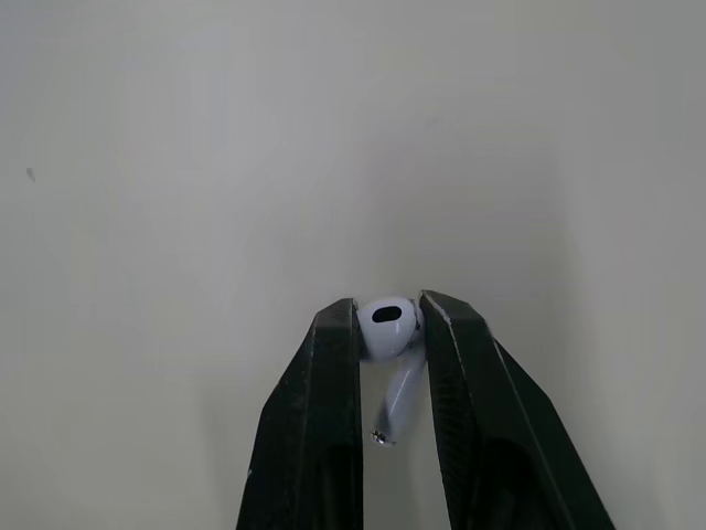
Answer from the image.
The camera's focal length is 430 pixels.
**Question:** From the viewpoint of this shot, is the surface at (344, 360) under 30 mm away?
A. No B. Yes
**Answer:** A

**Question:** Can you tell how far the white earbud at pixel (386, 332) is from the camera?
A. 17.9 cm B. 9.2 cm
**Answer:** B

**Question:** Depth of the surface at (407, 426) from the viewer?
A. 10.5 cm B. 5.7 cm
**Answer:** A

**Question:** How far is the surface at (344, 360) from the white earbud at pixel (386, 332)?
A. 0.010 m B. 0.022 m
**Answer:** B

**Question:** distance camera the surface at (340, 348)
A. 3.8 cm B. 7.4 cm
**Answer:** B

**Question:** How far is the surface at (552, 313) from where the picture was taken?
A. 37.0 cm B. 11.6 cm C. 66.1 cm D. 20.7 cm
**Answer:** B

